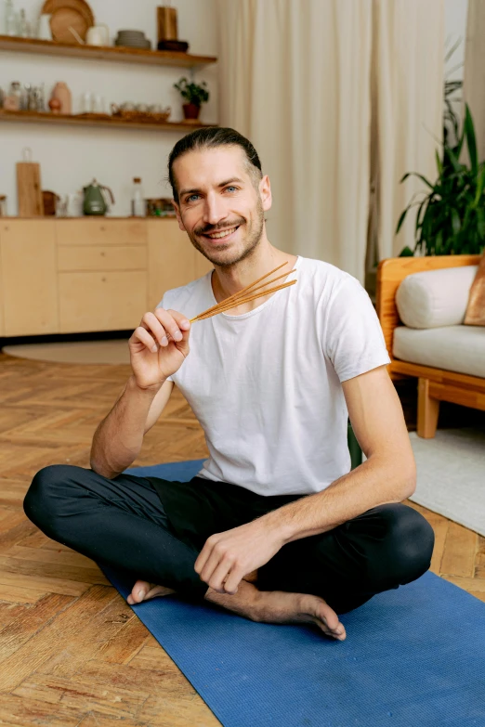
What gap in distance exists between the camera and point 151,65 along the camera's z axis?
595 cm

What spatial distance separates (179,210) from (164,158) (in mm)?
4634

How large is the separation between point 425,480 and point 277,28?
3.16 meters

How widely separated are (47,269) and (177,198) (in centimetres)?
401

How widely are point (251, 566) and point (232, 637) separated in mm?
273

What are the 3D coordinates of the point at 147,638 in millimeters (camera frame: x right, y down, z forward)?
(-180, 519, 1437)

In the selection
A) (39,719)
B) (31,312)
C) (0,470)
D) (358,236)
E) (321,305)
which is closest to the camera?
(39,719)

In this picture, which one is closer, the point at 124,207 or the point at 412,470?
the point at 412,470

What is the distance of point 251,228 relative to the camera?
152cm

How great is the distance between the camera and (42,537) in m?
1.94

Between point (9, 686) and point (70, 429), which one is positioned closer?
point (9, 686)

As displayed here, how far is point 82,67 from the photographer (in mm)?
5730

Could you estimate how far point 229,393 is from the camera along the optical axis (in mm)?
1558

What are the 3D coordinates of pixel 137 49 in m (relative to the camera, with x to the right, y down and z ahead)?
(-0.77, -2.30, 5.58)

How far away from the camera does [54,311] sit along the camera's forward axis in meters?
5.42

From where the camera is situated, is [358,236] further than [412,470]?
Yes

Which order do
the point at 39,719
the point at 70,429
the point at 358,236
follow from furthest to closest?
the point at 358,236 → the point at 70,429 → the point at 39,719

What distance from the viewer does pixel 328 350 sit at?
4.79 ft

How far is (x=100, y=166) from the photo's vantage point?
5.90m

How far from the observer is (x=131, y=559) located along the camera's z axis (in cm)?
147

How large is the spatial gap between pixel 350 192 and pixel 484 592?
298 centimetres

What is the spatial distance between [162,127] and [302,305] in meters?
4.79

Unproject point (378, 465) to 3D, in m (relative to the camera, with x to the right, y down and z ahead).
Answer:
(0.24, 0.18, 1.33)
